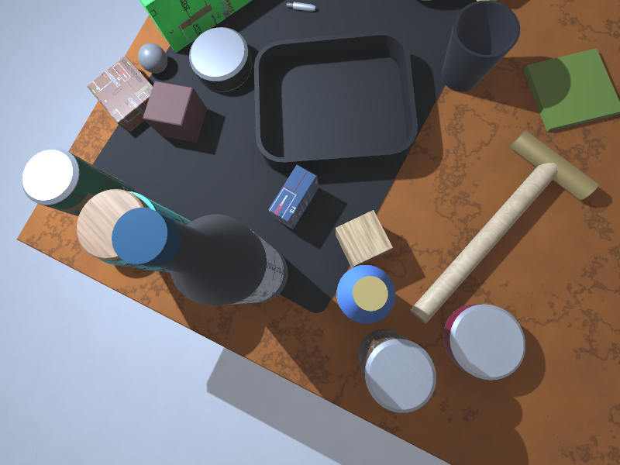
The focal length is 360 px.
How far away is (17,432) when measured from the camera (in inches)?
46.14

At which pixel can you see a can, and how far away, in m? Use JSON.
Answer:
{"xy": [65, 180], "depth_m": 0.394}

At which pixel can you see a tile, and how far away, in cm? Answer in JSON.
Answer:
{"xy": [572, 89], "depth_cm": 48.9}

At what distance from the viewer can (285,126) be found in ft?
1.69

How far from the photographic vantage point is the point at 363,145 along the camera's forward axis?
0.50m

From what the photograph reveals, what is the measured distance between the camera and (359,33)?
48.9 cm

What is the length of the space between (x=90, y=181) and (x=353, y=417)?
1008 millimetres

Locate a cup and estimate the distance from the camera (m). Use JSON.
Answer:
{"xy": [480, 36], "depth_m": 0.475}

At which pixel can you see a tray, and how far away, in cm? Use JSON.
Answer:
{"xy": [335, 102], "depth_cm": 51.6}

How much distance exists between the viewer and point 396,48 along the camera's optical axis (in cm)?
49.7

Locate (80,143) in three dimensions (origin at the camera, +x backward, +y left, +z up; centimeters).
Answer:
(-53.9, 34.1, 13.2)

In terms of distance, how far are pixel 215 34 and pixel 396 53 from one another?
256 mm

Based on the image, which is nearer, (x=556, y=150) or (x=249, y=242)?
(x=249, y=242)

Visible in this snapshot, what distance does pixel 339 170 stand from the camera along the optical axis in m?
0.50

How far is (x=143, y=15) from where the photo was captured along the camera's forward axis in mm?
1421

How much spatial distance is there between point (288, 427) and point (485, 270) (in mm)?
902

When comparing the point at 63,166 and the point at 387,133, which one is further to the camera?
the point at 387,133

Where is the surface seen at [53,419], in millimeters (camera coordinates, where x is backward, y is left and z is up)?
(-1171, 829, -606)

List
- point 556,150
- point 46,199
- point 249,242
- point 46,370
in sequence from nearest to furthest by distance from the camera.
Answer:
point 249,242, point 46,199, point 556,150, point 46,370

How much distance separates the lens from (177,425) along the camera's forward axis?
114.0 centimetres

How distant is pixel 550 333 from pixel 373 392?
263 mm
